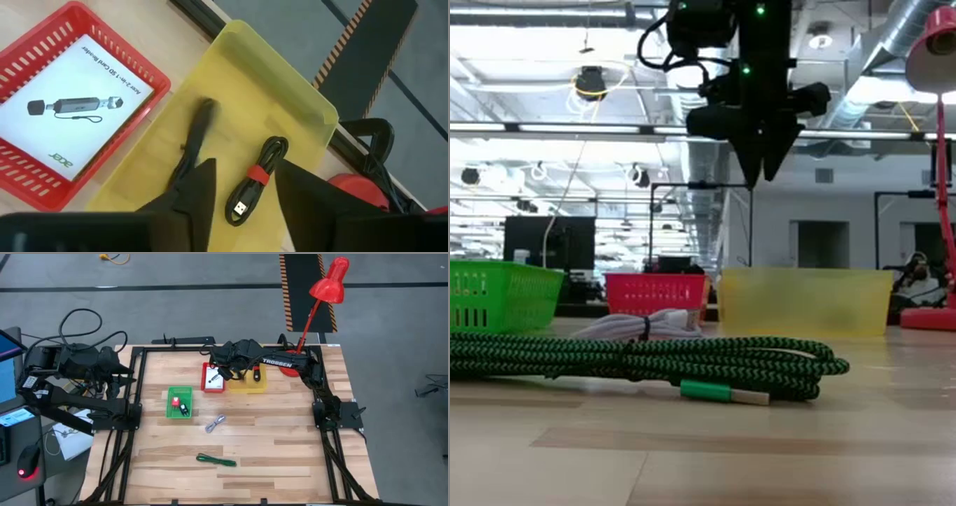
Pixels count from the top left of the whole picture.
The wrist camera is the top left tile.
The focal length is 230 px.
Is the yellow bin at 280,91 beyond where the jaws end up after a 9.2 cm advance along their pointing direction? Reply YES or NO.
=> YES
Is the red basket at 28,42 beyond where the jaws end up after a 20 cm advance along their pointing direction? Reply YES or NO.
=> NO
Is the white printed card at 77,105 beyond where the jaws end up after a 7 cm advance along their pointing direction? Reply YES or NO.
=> YES
